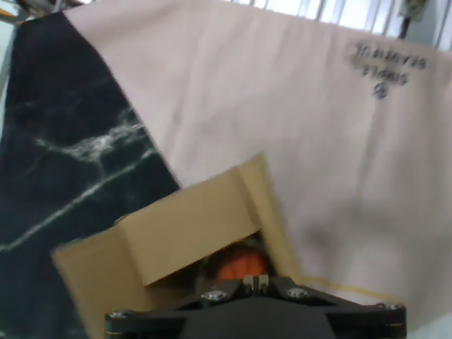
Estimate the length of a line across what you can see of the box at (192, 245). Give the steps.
True span ≈ 15.9 cm
Edge pixels: (67, 286), (282, 217)
Apparent span = √((282 - 67)² + (286 - 217)²) = 226 px
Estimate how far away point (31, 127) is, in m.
0.50
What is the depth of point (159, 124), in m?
0.49
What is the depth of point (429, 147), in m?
0.49
